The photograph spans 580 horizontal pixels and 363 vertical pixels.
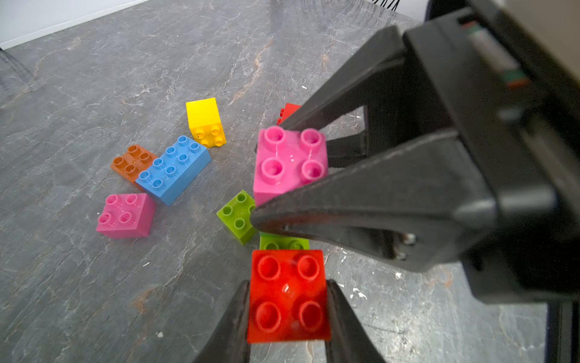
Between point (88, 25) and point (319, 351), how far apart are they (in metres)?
0.55

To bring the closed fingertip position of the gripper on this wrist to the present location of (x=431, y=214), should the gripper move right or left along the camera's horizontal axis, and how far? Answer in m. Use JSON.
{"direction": "right", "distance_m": 0.034}

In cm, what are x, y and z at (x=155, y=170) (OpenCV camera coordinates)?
(-12.7, -1.0, 19.6)

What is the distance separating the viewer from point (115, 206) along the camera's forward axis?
0.574ft

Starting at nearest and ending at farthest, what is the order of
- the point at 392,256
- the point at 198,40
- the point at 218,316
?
the point at 392,256, the point at 218,316, the point at 198,40

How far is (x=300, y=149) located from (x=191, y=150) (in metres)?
0.15

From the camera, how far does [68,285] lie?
163 mm

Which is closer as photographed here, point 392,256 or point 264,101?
point 392,256

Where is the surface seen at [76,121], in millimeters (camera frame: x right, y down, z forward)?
(-255, -69, 245)

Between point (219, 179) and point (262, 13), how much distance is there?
1.211ft

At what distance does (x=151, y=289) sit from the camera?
16.4 centimetres

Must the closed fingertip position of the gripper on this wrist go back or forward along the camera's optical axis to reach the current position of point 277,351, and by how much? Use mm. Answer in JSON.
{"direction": "forward", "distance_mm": 54}

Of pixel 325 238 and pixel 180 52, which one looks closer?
pixel 325 238

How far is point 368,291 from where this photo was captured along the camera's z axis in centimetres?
17.3

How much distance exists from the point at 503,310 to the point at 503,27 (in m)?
0.21

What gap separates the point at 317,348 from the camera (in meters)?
0.15

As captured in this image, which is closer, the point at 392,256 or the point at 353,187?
the point at 353,187

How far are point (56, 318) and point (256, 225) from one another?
184mm

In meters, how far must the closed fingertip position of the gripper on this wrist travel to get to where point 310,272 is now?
0.02

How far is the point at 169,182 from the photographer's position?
0.19 meters

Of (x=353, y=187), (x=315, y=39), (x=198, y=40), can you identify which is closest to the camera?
(x=353, y=187)

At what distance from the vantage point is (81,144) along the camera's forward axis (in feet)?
0.75

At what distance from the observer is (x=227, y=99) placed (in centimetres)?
28.0

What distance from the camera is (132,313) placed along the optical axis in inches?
6.14

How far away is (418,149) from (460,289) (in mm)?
195

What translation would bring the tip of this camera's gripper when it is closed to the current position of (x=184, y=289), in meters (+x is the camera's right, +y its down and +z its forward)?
(-0.085, 0.031, 0.070)

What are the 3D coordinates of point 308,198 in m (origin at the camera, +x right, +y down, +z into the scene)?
(0.007, 0.005, 0.072)
